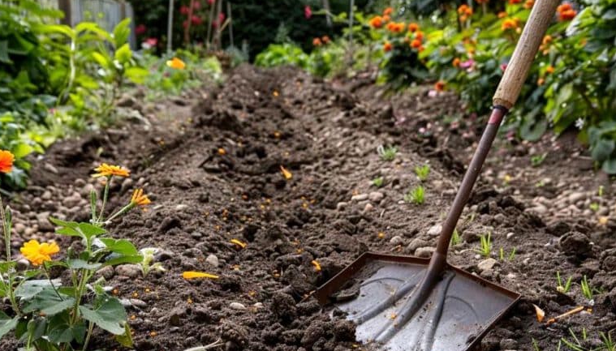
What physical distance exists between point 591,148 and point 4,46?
3913 millimetres

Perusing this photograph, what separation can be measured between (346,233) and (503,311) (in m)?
0.93

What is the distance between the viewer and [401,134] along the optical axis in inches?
170

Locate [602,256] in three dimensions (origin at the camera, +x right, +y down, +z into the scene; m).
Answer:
(1.00, 0.28, 2.24)

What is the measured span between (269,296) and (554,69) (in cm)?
290

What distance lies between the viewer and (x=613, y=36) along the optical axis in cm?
359

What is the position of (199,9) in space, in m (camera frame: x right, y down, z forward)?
(-2.25, -3.45, 13.25)

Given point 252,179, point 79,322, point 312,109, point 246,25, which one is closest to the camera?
point 79,322

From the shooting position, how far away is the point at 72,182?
357 centimetres

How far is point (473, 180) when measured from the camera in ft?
6.96

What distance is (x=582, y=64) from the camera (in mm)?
3920

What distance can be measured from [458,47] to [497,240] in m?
3.48

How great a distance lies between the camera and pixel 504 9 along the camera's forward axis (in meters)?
6.95

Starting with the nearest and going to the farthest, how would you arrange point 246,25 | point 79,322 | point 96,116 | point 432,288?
point 79,322, point 432,288, point 96,116, point 246,25

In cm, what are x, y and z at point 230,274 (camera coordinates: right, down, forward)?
(-26, 33, 215)

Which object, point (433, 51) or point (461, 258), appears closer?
point (461, 258)

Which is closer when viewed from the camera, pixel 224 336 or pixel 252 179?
pixel 224 336

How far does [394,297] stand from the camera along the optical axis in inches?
82.6

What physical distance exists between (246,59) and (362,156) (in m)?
9.11

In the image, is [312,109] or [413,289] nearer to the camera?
[413,289]

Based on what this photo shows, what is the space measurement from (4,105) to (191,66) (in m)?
4.01

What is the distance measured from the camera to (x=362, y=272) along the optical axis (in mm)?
2229

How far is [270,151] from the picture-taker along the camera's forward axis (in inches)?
160
